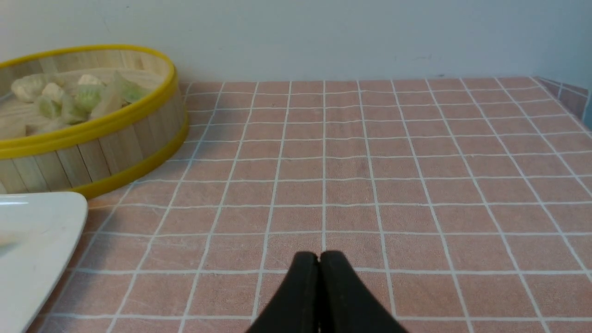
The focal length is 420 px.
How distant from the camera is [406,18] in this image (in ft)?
1.849

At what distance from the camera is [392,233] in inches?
13.42

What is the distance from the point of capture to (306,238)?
34.3cm

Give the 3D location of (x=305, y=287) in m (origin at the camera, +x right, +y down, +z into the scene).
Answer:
(0.000, 0.025, 0.093)

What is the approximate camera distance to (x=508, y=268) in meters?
0.302

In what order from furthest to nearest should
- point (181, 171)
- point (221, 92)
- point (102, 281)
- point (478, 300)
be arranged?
point (221, 92), point (181, 171), point (102, 281), point (478, 300)

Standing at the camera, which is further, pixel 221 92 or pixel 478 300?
pixel 221 92

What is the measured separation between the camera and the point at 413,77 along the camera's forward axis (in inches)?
24.05

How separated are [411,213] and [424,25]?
322 mm

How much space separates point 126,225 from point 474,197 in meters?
0.308

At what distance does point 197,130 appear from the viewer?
19.85 inches

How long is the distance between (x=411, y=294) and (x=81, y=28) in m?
0.566

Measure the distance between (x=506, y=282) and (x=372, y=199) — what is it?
0.129 m

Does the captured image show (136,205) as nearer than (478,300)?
No

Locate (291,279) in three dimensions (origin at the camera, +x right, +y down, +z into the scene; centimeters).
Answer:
(-0.3, 2.4, 9.8)

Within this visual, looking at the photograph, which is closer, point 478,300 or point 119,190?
point 478,300

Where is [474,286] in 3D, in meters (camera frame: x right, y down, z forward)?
(0.118, 0.078, 0.292)

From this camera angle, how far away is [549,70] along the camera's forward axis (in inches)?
23.57

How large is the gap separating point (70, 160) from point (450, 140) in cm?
37.9

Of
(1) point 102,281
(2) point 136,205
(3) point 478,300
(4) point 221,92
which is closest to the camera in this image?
(3) point 478,300

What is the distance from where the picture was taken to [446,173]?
0.408 meters

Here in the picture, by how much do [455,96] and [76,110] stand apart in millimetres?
460

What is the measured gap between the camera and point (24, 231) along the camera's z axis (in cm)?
36.0
